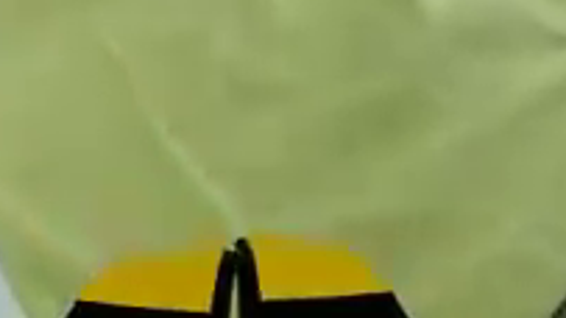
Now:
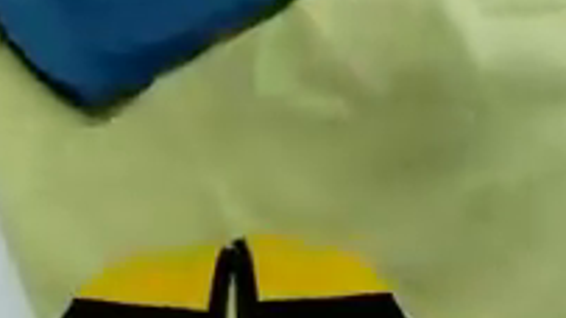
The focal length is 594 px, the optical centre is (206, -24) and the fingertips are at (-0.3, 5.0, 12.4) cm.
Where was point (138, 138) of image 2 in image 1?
[105, 121]
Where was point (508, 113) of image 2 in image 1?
[470, 64]
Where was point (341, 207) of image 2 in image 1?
[309, 172]
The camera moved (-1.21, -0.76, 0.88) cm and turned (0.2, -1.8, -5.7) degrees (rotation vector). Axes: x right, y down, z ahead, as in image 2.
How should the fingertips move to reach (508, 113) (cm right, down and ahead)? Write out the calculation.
In image 1: (470, 64)
Lens distortion: too large to triangulate
Depth ~ 24.2 cm
Right of the camera ~ 13.9 cm
Down from the camera ~ 6.3 cm
From the fingertips = (right, down, depth) - fingertips = (13.9, 6.3, 24.2) - (-0.3, 5.0, 12.4) = (14.2, 1.3, 11.8) cm
Between the fingers? no
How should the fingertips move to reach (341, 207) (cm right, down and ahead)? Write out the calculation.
In image 1: (309, 172)
Lens distortion: too large to triangulate
Depth ~ 20.0 cm
Right of the camera ~ 4.9 cm
Down from the camera ~ 8.4 cm
From the fingertips = (right, down, depth) - fingertips = (4.9, 8.4, 20.0) - (-0.3, 5.0, 12.4) = (5.2, 3.4, 7.6) cm
Between the fingers? no
